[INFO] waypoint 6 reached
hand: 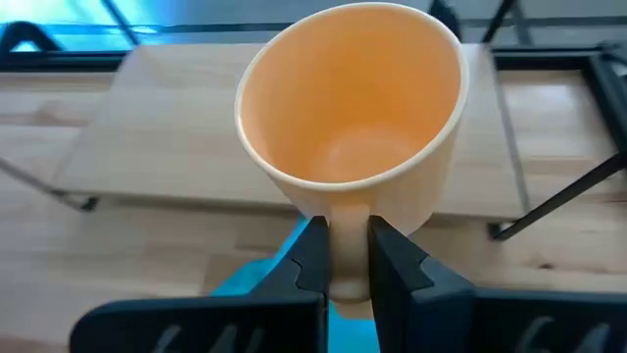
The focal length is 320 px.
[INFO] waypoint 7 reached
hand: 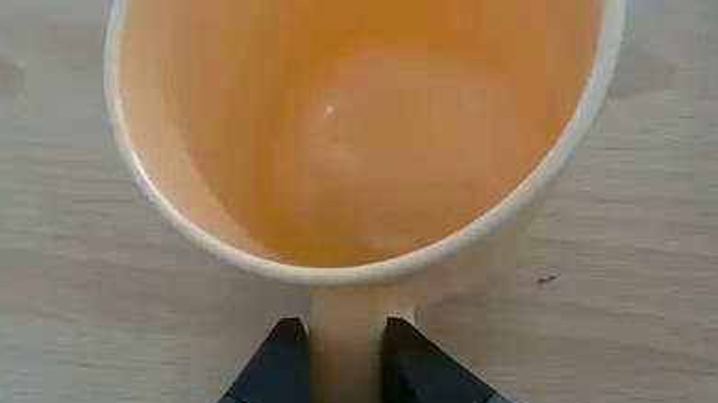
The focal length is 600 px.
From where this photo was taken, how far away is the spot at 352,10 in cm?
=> Roughly 14.6 centimeters
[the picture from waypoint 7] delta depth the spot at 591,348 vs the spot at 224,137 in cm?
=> Roughly 3.9 centimeters
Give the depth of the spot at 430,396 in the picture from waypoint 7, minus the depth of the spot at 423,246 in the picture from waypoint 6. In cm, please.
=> -20.2 centimeters
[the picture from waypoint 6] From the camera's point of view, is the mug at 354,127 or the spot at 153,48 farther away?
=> The spot at 153,48
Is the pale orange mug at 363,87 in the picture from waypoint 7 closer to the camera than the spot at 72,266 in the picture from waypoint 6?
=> Yes
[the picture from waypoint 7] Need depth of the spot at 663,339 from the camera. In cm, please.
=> Roughly 17.6 centimeters
